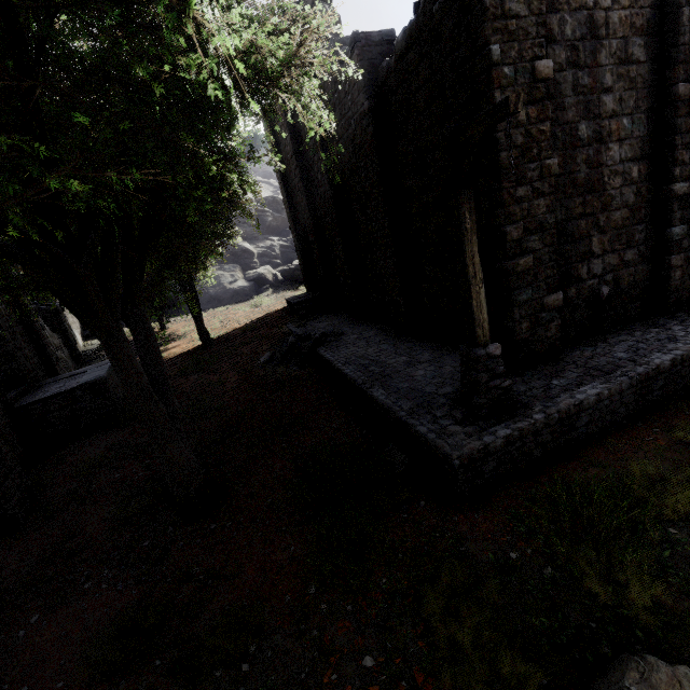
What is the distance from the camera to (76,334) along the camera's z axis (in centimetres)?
2311

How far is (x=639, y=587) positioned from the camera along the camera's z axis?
3.77m

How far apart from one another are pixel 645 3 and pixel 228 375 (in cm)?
1484

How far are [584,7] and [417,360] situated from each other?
8.00 metres

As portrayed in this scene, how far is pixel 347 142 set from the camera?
13.1 metres

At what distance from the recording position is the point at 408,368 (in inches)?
368

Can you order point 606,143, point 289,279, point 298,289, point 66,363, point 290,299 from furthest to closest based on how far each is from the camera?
point 289,279, point 298,289, point 290,299, point 66,363, point 606,143

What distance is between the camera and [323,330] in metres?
14.9

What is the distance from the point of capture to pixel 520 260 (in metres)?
6.94

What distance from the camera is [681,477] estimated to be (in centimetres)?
488

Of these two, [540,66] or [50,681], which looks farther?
[540,66]

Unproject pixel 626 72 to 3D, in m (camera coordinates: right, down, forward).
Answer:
(5.93, -5.73, 7.26)

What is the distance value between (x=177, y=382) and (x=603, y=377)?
532 inches

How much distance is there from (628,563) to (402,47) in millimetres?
11016

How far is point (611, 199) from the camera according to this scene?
784 cm

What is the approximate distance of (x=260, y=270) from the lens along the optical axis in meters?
31.9

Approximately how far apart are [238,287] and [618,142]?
2742 centimetres

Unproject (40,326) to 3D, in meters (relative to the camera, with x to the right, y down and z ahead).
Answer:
(-12.61, -0.78, 14.28)

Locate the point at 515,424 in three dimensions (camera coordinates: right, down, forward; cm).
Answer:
(282, 131, 569)

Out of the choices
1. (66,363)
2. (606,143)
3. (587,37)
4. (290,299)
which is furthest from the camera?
(290,299)

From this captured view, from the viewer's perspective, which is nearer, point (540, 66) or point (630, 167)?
point (540, 66)

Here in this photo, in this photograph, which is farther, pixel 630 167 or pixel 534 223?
pixel 630 167

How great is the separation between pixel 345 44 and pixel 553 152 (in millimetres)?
9136
